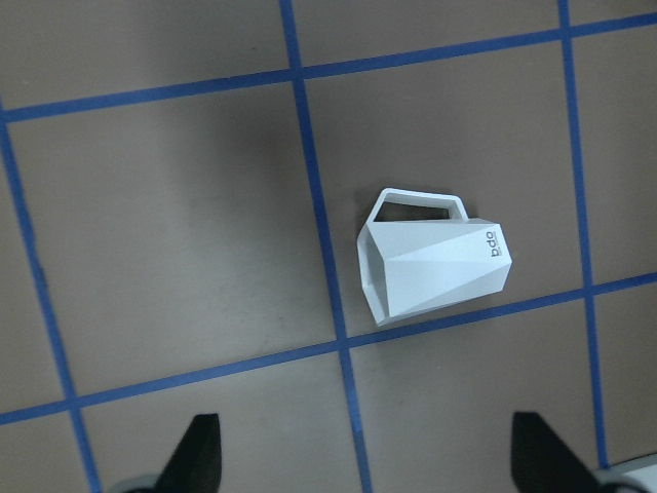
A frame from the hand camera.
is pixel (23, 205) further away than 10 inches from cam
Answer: yep
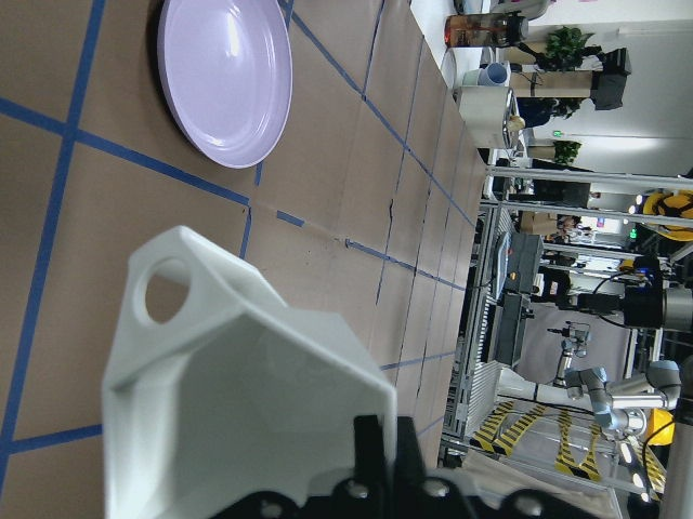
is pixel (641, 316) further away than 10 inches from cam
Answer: yep
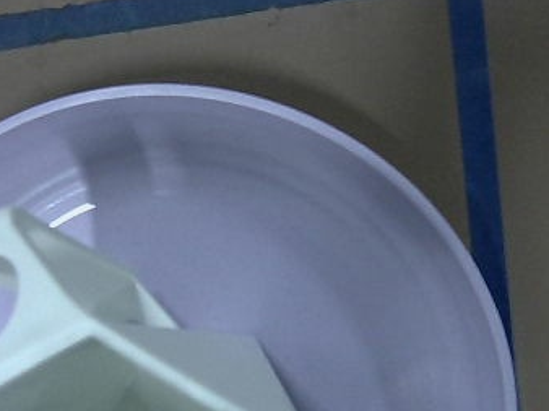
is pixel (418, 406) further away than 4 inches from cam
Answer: yep
